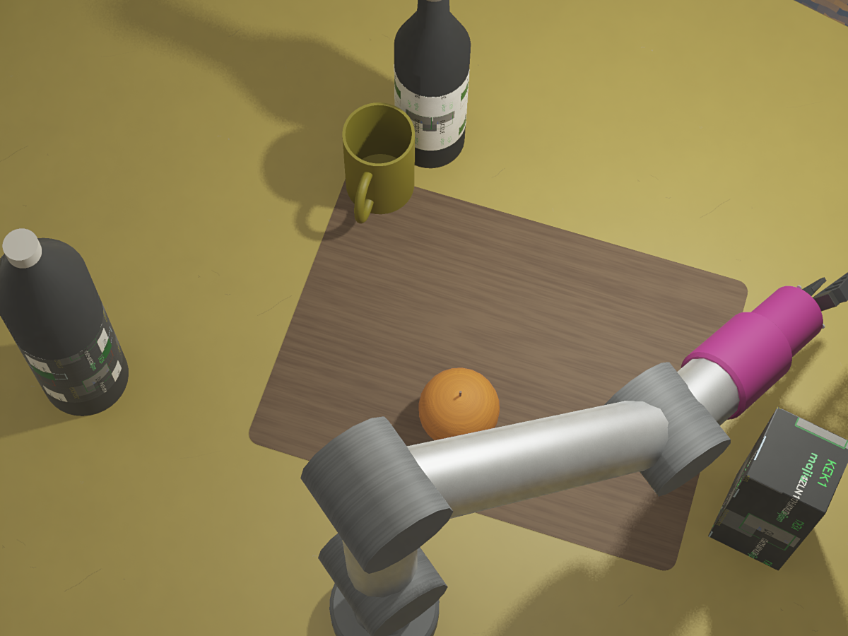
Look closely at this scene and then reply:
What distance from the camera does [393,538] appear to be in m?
1.19

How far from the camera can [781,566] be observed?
1.61 metres

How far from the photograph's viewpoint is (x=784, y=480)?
1451 millimetres

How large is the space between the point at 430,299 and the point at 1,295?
467 mm

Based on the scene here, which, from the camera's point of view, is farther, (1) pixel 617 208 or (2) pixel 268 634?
(1) pixel 617 208

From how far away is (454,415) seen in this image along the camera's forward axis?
160.7 cm

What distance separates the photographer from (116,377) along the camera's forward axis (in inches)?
64.94

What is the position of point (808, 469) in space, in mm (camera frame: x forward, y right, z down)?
(1455, 337, 133)

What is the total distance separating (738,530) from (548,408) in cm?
23.1

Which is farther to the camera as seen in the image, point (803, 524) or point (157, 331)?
point (157, 331)

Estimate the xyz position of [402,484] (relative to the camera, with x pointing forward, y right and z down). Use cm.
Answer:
(120.6, -1.6, 12.1)

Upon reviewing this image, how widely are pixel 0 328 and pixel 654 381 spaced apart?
0.70 metres

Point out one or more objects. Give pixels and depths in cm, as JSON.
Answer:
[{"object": "box", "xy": [781, 489], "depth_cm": 144.7}]

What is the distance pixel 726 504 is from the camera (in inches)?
61.59

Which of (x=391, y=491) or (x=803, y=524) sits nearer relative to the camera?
(x=391, y=491)

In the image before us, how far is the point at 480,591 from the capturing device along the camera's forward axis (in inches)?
63.48

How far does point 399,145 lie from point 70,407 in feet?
1.44

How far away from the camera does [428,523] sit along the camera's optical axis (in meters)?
1.22
